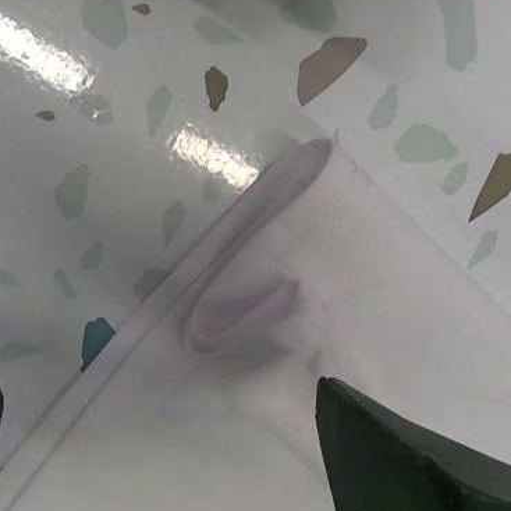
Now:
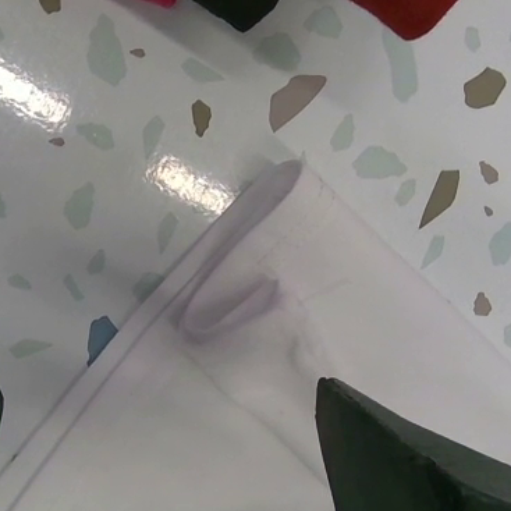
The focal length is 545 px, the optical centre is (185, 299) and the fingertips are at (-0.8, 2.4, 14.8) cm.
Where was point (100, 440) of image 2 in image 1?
[95, 454]
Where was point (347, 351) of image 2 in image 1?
[378, 362]
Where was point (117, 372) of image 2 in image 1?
[114, 380]
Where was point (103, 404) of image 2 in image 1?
[98, 415]
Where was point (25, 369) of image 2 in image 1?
[12, 375]
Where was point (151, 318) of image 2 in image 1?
[153, 320]
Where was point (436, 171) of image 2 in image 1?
[493, 155]
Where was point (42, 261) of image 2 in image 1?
[29, 254]
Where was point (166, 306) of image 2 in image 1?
[171, 307]
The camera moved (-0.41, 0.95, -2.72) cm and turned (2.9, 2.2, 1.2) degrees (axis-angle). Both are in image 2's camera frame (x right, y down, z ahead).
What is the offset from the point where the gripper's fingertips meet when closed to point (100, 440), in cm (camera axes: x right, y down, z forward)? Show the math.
Same point in image 1: (95, 454)
Lens distortion: small
With the camera's turn undone = (95, 454) rotated by (-2.9, -2.2, -1.2) degrees = (75, 488)
Parallax in y = 488 - 440 = 48 px
Pixels from centre = 488 - 299 = 189 px
Depth = (focal length * move down - pixels from centre * move ahead) / parallax = (545 * 0.95 - 189 * (-2.72)) / 48 = (517.75 - (-514.08)) / 48 = 1031.83 / 48 = 21.5 cm
Right of the camera = (x - centre x) * depth / focal length = (100 - 185) * 21.5 / 545 = -3.4 cm
Down from the camera = (y - centre y) * depth / focal length = (440 - 299) * 21.5 / 545 = 5.6 cm
From the fingertips = (right, down, depth) - fingertips = (-3.4, 5.6, 21.5) - (-0.8, 2.4, 14.8) = (-2.6, 3.2, 6.7) cm
Would the fingertips close on that exact spot? no
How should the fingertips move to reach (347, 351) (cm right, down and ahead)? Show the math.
Same point in image 1: (378, 362)
Lens distortion: small
With the camera's turn undone = (378, 362) rotated by (-2.9, -2.2, -1.2) degrees = (358, 385)
Parallax in y = 385 - 351 = 34 px
Pixels from centre = 385 - 299 = 86 px
Depth = (focal length * move down - pixels from centre * move ahead) / parallax = (545 * 0.95 - 86 * (-2.72)) / 34 = (517.75 - (-233.92)) / 34 = 751.67 / 34 = 22.1 cm
Right of the camera = (x - centre x) * depth / focal length = (347 - 185) * 22.1 / 545 = 6.6 cm
Down from the camera = (y - centre y) * depth / focal length = (351 - 299) * 22.1 / 545 = 2.1 cm
From the fingertips = (right, down, depth) - fingertips = (6.6, 2.1, 22.1) - (-0.8, 2.4, 14.8) = (7.4, -0.3, 7.3) cm
Would the fingertips close on that exact spot? no
